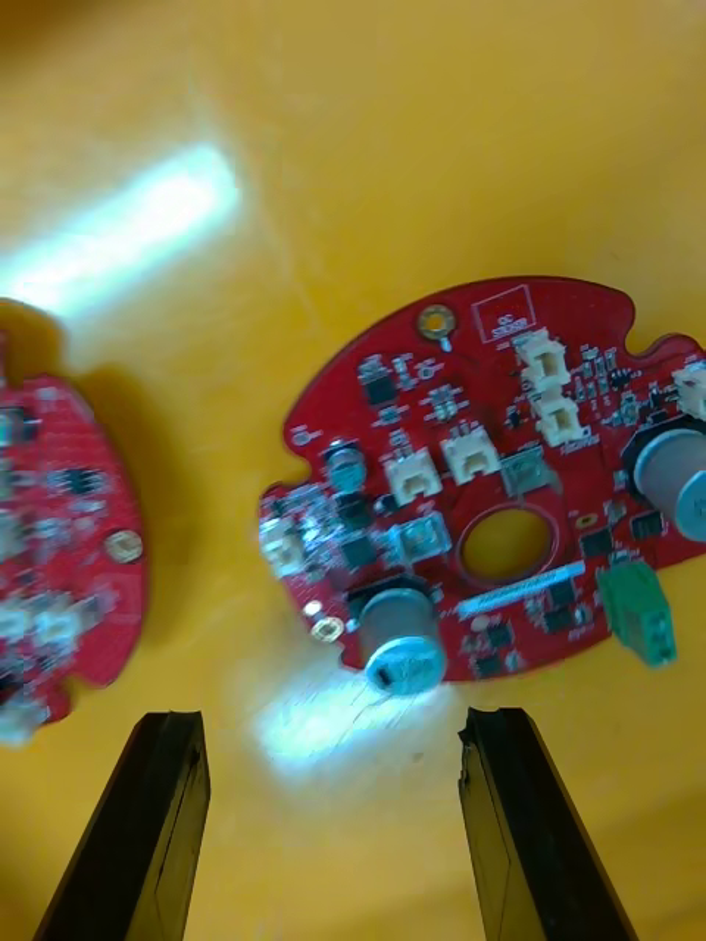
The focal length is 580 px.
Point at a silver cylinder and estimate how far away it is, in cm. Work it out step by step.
Pixel: (400, 641)
Endpoints: (387, 589), (413, 693)
Size in pixels = √((413 - 387)² + (693 - 589)²) = 107 px
Physical size ≈ 2.0 cm
Distance = focal length · physical size / size in pixels = 580 · 2.0 / 107 = 10.8 cm
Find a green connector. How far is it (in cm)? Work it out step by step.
Pixel: (633, 603)
Endpoints: (625, 563), (651, 667)
Size in pixels = √((651 - 625)² + (667 - 563)²) = 107 px
Physical size ≈ 2.1 cm
Distance = focal length · physical size / size in pixels = 580 · 2.1 / 107 = 11.4 cm
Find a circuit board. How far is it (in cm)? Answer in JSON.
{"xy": [411, 435], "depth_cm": 10.6}
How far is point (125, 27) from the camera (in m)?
0.097
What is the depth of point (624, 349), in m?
0.102
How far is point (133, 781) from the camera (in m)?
0.084
